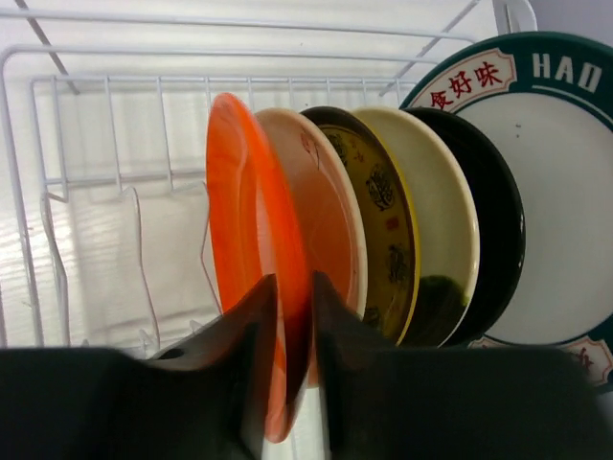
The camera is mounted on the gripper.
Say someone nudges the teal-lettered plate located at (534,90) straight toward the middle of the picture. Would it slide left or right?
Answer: left
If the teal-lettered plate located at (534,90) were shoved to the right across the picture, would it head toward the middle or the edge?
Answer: the edge
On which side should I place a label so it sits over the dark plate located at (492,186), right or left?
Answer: right
